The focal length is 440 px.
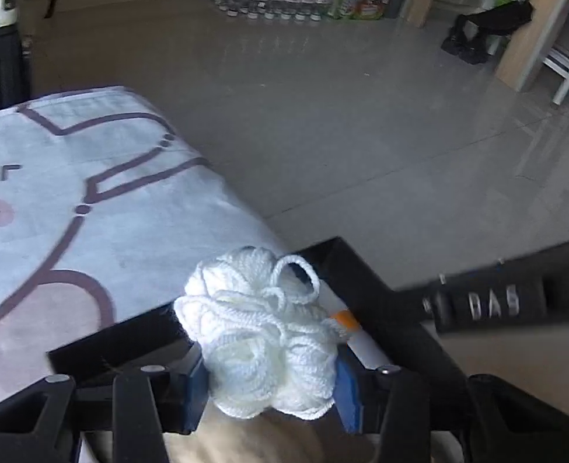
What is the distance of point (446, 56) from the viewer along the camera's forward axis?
1.504 metres

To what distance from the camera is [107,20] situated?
1071 millimetres

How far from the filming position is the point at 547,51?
4.529ft

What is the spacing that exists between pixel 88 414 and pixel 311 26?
4.756 ft

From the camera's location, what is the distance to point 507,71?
1462 millimetres

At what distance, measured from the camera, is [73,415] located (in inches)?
3.11

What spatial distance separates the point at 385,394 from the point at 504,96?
1577 mm

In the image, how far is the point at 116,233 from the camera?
1.095 feet

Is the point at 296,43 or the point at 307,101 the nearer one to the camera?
the point at 307,101

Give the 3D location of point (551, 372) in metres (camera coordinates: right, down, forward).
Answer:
(0.423, 0.216, 0.567)

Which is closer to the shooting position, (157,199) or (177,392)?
(177,392)

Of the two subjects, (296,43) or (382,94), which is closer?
(382,94)

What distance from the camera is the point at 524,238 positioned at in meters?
0.787

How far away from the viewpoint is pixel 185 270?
0.326 metres

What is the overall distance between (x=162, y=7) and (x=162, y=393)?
137.4 centimetres

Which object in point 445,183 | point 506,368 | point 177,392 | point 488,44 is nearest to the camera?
point 177,392

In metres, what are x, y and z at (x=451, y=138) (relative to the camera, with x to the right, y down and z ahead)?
(0.411, -0.231, 0.998)

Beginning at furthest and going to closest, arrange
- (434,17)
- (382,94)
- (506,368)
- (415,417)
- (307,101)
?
(434,17)
(382,94)
(307,101)
(506,368)
(415,417)

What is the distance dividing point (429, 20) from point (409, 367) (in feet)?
6.648

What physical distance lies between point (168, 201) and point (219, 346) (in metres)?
0.267

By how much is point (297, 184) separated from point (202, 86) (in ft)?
1.153

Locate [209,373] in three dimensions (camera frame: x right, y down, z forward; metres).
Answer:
(-0.023, 0.043, 0.127)

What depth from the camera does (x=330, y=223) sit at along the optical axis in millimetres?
668
